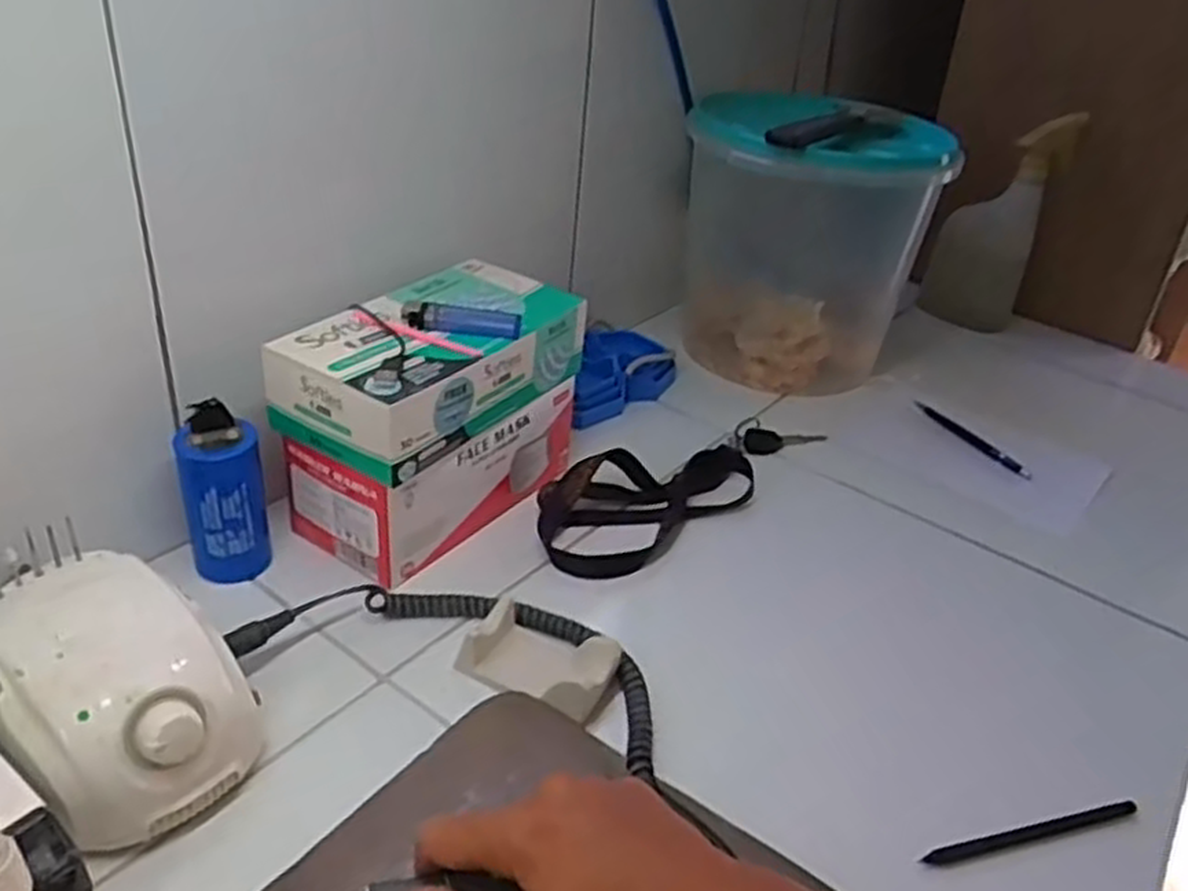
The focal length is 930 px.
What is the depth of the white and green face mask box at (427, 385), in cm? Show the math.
Edge pixels: (272, 426), (582, 299)
True size: about 23.4 cm
Apparent size = sqrt((582 - 272)^2 + (426 - 299)^2) = 335 px
Distance = focal length * true size / apparent size = 930 * 23.4 / 335 = 65.0 cm
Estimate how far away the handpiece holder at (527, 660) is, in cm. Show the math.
Edge pixels: (469, 630), (608, 687)
True size: about 9.1 cm
Apparent size = sqrt((608 - 469)^2 + (687 - 630)^2) = 150 px
Distance = focal length * true size / apparent size = 930 * 9.1 / 150 = 56.4 cm
